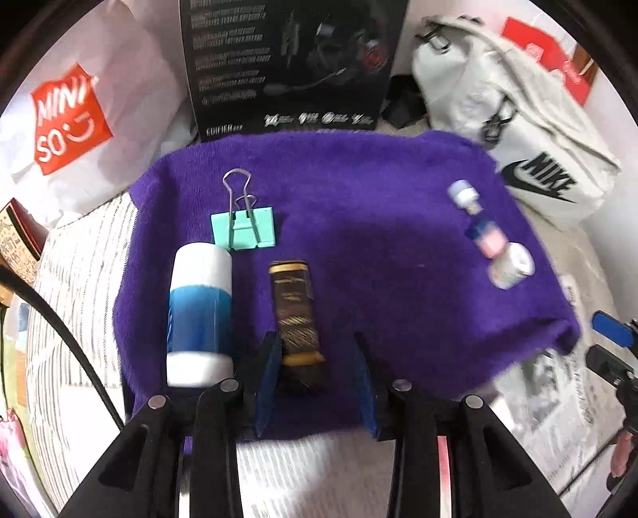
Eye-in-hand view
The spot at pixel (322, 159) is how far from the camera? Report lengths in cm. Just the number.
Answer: 19.3
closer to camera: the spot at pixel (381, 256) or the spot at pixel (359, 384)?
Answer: spot at pixel (359, 384)
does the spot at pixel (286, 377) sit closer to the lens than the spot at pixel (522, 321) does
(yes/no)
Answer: yes
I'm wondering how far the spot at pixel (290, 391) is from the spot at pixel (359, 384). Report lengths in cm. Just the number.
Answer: 4.3
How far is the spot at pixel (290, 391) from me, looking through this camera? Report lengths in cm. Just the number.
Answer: 12.0
